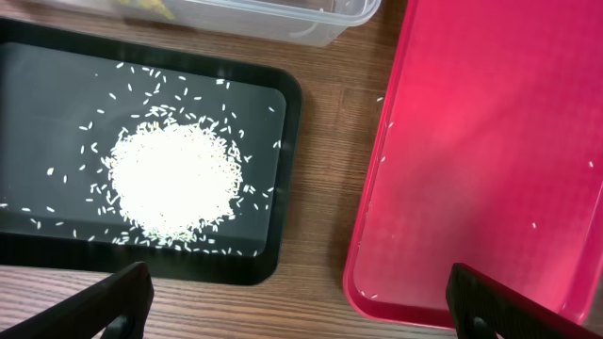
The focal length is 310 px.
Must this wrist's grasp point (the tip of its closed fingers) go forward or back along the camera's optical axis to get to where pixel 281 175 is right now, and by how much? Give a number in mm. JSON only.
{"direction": "forward", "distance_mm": 198}

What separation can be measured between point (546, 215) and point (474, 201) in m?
0.09

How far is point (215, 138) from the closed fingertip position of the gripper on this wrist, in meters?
0.21

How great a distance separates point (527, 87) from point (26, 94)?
0.48 m

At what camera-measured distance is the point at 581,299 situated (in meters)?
0.35

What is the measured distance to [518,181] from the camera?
33.3 cm

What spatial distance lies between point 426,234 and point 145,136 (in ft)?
0.97

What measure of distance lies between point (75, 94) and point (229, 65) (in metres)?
0.14

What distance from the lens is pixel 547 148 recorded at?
0.33m

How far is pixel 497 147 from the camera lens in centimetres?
32.5

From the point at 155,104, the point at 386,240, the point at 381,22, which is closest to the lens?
the point at 155,104

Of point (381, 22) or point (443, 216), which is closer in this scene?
point (381, 22)

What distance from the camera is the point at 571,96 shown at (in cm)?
32.9

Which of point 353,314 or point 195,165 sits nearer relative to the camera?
point 195,165

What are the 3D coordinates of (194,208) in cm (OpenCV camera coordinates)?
(-10.1, 3.6, 28.8)

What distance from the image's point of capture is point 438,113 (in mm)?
311

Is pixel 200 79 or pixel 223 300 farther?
pixel 223 300

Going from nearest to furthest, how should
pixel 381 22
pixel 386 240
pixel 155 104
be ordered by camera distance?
pixel 155 104 → pixel 381 22 → pixel 386 240

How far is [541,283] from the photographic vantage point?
352 millimetres

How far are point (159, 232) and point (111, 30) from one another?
0.603 feet

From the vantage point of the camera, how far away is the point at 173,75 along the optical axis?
0.27m

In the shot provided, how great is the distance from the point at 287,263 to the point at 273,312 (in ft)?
0.18

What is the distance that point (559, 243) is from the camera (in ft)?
1.14

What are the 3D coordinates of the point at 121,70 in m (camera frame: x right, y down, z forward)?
(-0.158, -0.088, 0.265)

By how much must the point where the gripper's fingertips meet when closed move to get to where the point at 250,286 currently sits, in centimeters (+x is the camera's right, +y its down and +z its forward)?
(-5.1, 8.4, 21.3)

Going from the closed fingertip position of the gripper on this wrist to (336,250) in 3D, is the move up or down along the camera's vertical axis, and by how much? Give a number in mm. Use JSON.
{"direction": "down", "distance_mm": 49}

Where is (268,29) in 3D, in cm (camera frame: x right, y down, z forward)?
(-2.8, -11.5, 24.9)
